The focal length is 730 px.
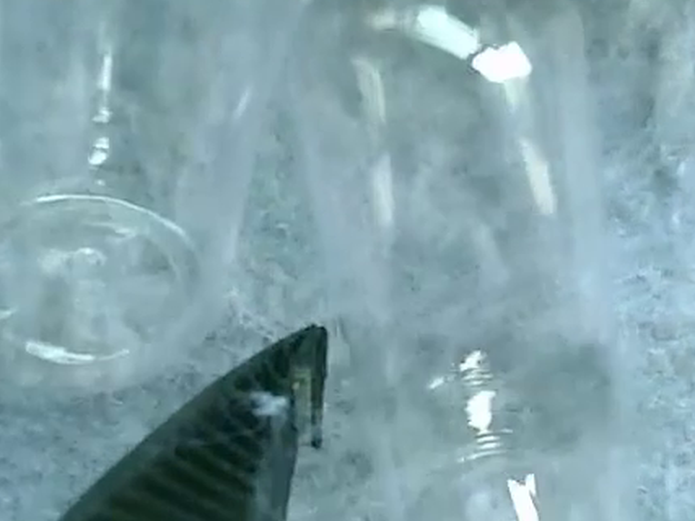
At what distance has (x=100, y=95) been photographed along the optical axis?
0.12m

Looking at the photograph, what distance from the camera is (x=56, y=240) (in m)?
0.14

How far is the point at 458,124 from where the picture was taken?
12.1 centimetres

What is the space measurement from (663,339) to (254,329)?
7.5 centimetres

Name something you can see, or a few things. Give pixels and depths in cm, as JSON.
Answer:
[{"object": "end bottle", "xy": [458, 230], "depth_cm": 12.8}]

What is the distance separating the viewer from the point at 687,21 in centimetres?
11.1

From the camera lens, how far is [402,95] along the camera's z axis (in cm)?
12.0

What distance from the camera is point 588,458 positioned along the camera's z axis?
0.14 meters

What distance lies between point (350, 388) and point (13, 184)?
2.77 inches

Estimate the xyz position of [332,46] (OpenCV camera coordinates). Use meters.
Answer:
(-0.002, -0.035, 0.117)

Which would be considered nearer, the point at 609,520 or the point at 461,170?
the point at 461,170

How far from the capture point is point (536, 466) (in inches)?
5.74

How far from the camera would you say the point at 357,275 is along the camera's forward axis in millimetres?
133

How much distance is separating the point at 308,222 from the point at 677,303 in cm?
6.8

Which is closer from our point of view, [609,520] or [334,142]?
[334,142]

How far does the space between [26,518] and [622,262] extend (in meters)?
0.13

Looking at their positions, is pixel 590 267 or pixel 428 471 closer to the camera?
pixel 590 267

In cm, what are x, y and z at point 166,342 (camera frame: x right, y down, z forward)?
(-3.4, 1.5, 14.1)
